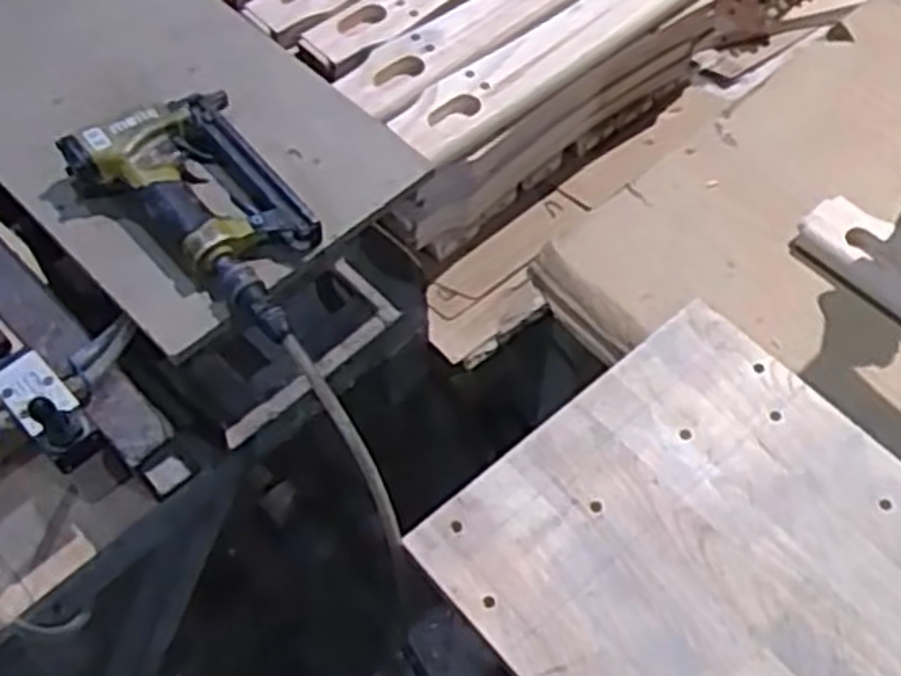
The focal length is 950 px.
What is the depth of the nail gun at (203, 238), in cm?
74.8
